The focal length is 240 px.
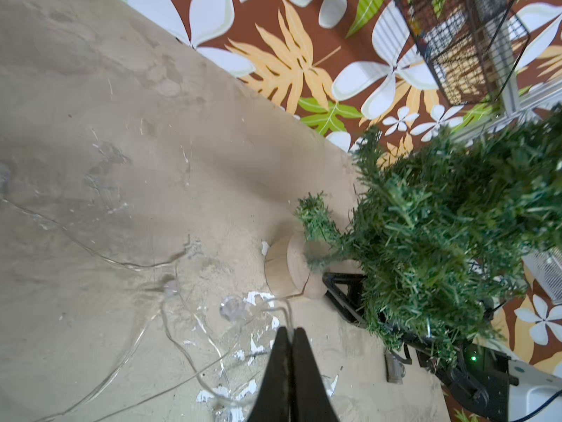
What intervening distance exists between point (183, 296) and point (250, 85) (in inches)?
16.61

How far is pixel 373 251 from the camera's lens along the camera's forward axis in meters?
0.250

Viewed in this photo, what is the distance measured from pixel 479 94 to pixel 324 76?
0.429 metres

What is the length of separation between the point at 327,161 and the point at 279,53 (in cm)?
25.7

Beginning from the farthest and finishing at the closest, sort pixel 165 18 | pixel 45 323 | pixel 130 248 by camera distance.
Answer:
pixel 165 18, pixel 130 248, pixel 45 323

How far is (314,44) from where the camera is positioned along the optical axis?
447mm

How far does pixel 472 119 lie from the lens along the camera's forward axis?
67.1 centimetres

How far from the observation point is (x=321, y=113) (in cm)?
59.6

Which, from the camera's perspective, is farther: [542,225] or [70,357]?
[70,357]

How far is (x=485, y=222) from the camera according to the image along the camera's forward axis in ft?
0.557

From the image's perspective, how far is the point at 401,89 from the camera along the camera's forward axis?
0.556 meters

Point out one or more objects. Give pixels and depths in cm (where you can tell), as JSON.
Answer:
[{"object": "string lights", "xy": [230, 311]}, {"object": "table", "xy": [64, 109], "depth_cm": 25.2}]

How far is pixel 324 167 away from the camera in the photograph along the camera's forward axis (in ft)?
1.923

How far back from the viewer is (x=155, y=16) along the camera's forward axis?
380 mm

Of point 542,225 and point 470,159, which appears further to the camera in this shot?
point 470,159

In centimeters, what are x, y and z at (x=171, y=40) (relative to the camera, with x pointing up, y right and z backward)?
(26.0, -17.8, -39.0)

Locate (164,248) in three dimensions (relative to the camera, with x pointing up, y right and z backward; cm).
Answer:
(-3.9, -12.9, -27.0)

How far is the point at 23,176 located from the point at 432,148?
1.140 ft
